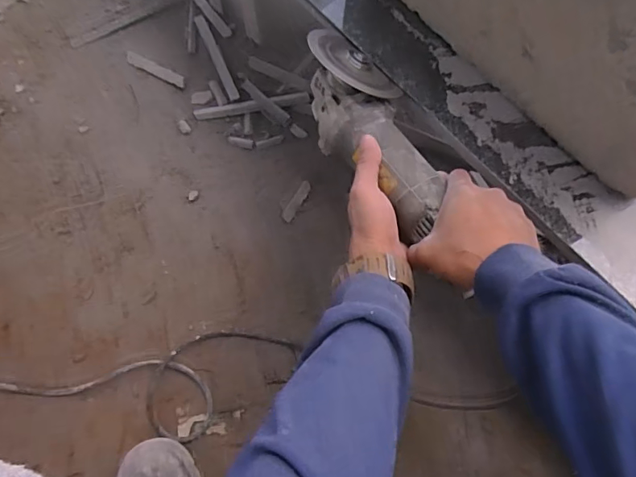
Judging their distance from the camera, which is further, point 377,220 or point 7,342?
point 7,342

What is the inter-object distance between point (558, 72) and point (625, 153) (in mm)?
86

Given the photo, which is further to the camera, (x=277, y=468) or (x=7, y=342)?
(x=7, y=342)

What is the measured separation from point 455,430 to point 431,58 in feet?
1.47

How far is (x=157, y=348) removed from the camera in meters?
0.64

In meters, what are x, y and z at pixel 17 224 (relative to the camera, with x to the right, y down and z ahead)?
(-0.433, -0.020, 0.692)

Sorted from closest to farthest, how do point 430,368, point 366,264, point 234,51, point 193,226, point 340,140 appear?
point 366,264 < point 340,140 < point 430,368 < point 193,226 < point 234,51

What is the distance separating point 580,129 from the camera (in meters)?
0.42

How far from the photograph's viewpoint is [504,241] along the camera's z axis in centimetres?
35.0

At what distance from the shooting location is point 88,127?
0.75 metres

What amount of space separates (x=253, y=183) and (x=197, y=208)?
0.298 feet

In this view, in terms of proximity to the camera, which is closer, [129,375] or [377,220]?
[377,220]

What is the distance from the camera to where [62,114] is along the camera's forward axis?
2.481 feet

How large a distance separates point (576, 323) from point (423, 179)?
0.18 m

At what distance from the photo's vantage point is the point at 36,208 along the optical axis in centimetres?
70.2

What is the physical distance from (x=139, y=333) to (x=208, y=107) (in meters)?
0.36

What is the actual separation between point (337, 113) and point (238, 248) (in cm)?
29.7

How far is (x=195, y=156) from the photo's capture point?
0.74 meters

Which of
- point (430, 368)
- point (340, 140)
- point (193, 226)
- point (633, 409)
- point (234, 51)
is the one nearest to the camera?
point (633, 409)

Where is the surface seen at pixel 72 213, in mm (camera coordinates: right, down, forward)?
(-360, -37, 703)

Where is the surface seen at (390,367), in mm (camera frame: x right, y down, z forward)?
(52, 92, 345)

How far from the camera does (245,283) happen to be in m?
0.67

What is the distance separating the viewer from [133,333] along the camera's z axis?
647 millimetres
